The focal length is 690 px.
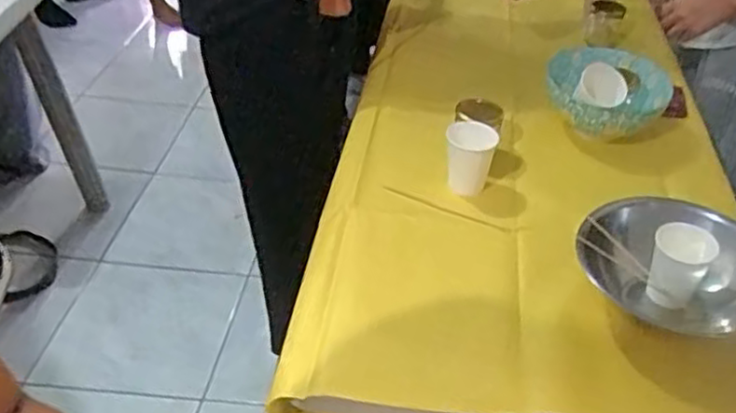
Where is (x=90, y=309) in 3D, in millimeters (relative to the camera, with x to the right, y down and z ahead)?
(-679, 260, 1805)

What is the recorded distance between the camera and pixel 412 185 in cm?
101.1

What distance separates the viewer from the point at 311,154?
1.225 metres

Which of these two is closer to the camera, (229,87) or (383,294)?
(383,294)

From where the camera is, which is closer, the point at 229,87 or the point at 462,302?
the point at 462,302

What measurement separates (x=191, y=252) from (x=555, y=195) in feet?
3.904

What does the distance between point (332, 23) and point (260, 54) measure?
0.129 m

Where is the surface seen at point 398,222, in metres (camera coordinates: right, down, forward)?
(0.045, 0.022, 0.932)

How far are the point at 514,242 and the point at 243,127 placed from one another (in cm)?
58.3

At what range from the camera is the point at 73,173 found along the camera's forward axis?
1.945 metres

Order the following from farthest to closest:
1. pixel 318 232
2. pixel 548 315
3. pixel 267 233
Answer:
1. pixel 267 233
2. pixel 318 232
3. pixel 548 315

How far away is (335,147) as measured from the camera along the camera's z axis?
1197 millimetres

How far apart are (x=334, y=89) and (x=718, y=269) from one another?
0.665 metres

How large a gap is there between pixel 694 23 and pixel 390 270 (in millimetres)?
780

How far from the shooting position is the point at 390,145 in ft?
3.573

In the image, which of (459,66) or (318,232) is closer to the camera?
(318,232)

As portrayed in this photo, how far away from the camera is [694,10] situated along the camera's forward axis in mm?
1185

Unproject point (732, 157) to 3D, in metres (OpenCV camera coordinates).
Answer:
(0.778, -0.105, 1.404)

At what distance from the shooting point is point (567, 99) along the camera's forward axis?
3.336 feet

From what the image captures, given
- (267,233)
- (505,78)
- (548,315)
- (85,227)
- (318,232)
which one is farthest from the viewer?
(85,227)

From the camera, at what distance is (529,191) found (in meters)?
0.996

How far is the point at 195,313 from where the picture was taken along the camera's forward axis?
177.6 cm

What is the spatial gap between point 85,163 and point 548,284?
1.534 metres
